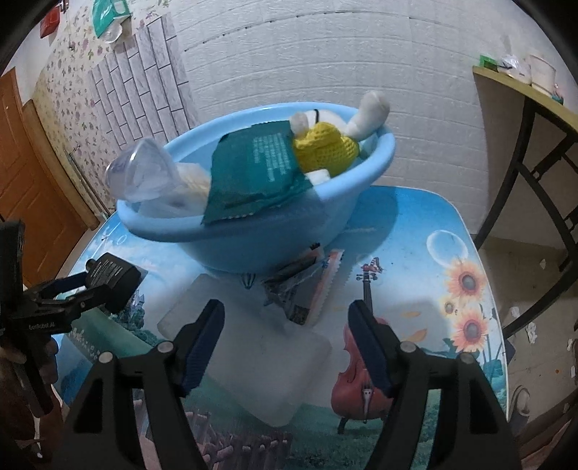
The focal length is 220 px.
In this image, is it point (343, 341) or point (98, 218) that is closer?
point (343, 341)

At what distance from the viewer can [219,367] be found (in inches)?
4.50

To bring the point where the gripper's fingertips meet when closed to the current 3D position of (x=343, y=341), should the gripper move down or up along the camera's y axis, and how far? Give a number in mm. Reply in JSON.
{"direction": "down", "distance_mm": 32}

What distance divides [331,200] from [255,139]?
0.195 ft

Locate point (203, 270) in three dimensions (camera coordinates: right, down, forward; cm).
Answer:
(-8.2, 2.6, 20.7)

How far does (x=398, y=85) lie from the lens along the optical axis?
17.31 inches

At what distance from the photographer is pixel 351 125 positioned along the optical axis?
0.14 m

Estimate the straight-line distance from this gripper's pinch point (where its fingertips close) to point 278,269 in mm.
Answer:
47

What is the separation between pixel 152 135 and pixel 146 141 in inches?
36.54

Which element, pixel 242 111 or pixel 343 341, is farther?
pixel 242 111

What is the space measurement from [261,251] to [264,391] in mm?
88

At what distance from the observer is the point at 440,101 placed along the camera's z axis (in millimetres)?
419

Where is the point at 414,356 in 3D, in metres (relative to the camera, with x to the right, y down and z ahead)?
(0.046, 0.041, 0.063)

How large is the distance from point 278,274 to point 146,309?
0.473ft

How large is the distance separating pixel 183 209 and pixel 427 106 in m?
0.68

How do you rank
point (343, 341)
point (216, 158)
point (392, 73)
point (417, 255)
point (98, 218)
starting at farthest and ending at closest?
point (98, 218) → point (392, 73) → point (417, 255) → point (343, 341) → point (216, 158)

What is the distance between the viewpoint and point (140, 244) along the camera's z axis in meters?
0.26

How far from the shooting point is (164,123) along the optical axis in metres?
0.70

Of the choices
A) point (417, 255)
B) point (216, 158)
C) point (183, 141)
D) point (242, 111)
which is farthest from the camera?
point (242, 111)

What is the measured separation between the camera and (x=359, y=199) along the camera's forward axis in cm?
24.6

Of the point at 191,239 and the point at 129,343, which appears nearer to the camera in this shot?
the point at 191,239

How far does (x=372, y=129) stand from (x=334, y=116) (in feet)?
0.10

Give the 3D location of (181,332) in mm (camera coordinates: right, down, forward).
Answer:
(-44, 37, 79)

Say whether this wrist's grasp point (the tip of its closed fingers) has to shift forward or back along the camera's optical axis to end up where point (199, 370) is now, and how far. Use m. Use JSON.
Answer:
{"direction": "back", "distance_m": 0.057}

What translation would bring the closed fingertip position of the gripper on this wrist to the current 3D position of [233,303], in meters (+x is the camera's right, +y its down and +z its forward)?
(-0.037, 0.004, 0.015)

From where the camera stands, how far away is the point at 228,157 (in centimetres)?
11.4

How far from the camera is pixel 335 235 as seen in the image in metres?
0.18
